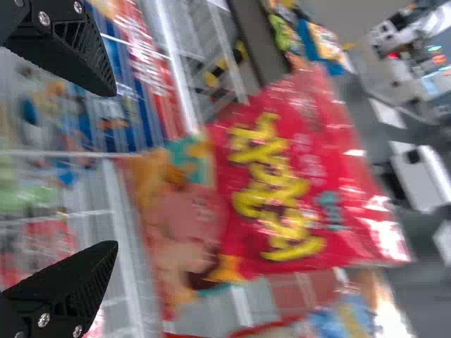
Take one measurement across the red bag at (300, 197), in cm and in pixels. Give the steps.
True size ≈ 16.6 cm
Edge pixels: (287, 78), (309, 269)
Apparent size = √((309 - 287)² + (269 - 78)²) = 192 px
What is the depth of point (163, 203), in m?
0.251
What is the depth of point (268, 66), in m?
1.071
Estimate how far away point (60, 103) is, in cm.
38.2
